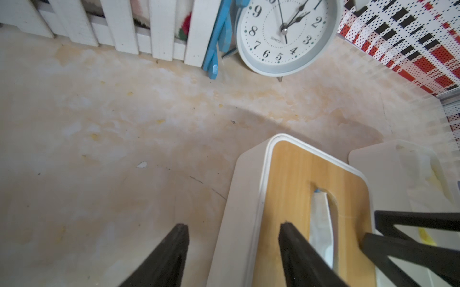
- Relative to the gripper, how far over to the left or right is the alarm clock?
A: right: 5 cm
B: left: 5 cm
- A
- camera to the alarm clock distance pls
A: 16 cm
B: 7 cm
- A
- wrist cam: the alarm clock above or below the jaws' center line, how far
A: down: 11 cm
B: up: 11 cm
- B
